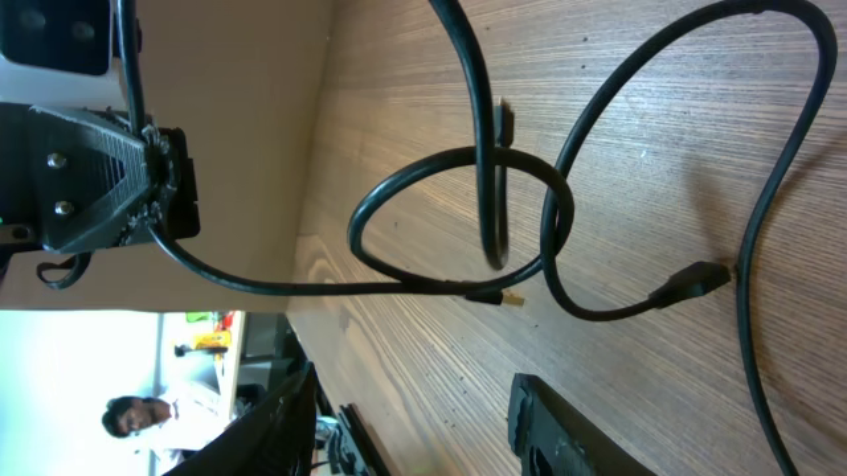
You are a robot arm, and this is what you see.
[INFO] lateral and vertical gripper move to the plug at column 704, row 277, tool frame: Right: 15.6 cm, down: 4.6 cm.
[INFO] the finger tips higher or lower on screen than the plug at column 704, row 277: Lower.
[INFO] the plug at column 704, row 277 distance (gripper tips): 21.1 cm.
